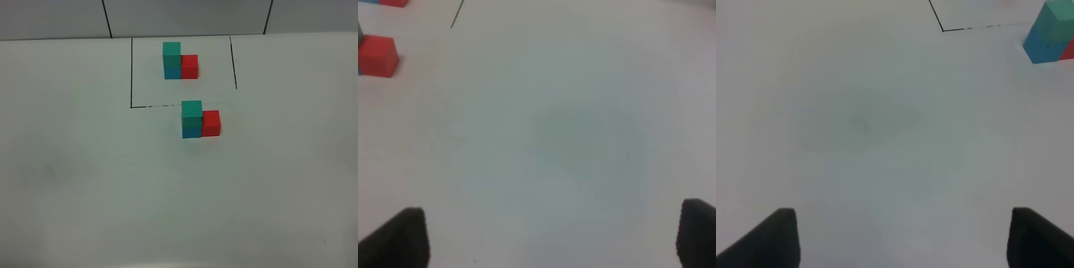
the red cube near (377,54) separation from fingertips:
16 in
